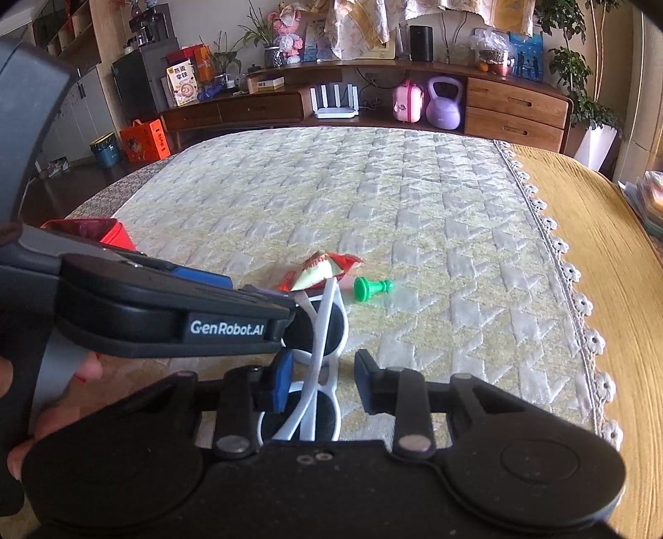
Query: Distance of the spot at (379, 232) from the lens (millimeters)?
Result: ~254 millimeters
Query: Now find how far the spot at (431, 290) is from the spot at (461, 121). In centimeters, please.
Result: ~142.6 centimeters
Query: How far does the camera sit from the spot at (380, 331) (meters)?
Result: ~0.186 meters
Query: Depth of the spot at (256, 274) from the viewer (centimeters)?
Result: ~23.3 centimeters
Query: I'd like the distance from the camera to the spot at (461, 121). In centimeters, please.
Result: ~124.2 centimeters
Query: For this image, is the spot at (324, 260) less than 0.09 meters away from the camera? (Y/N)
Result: N
